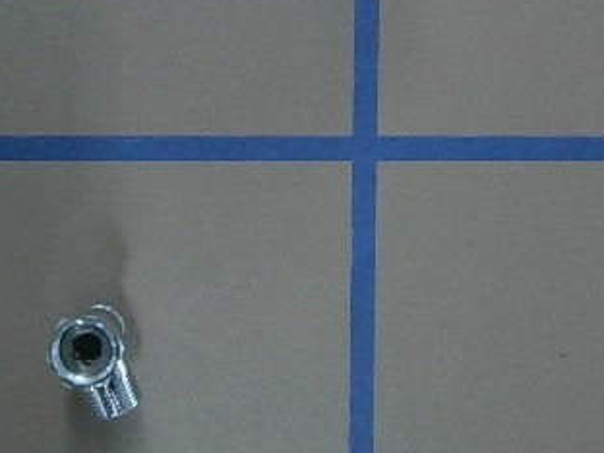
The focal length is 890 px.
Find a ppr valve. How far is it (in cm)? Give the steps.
Position in the image: (90, 343)
Opposite edges: (54, 371), (125, 357)
Size in the image = sqrt((125 - 54)^2 + (371 - 357)^2) = 72 px
Physical size ≈ 2.4 cm
Distance = focal length * physical size / size in the image = 890 * 2.4 / 72 = 29.7 cm
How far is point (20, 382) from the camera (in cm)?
36.3
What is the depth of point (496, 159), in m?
0.36
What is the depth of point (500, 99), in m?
0.36
